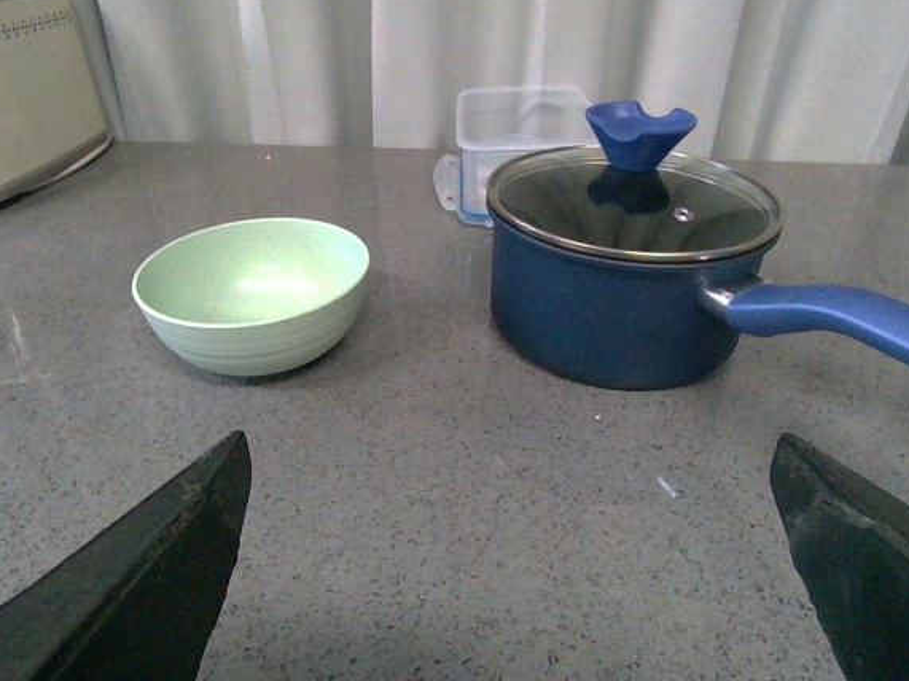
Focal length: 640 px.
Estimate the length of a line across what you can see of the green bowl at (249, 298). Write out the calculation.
Physical span ≈ 12.3 cm
Edge pixels: (134, 296), (363, 296)
Span in the image = 363 - 134 = 229 px
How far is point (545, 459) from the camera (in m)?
0.31
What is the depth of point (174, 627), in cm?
7.8
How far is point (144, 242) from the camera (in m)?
0.53
